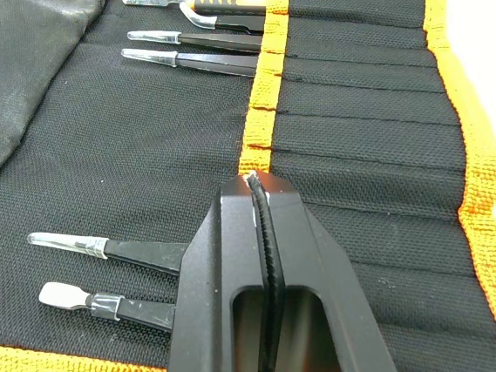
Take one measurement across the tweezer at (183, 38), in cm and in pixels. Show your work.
True span ≈ 6.2 cm
Edges: (127, 34), (260, 44)
Span in the image = √((260 - 127)² + (44 - 34)²) = 133 px
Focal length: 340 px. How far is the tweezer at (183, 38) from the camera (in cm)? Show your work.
Depth = focal length × true span / span in the image = 340 × 6.2 / 133 = 15.8 cm
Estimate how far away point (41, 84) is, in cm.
13.9
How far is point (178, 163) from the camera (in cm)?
11.5
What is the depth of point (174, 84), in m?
0.137
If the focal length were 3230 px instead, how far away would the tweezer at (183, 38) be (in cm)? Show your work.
Depth = focal length × true span / span in the image = 3230 × 6.2 / 133 = 150.6 cm
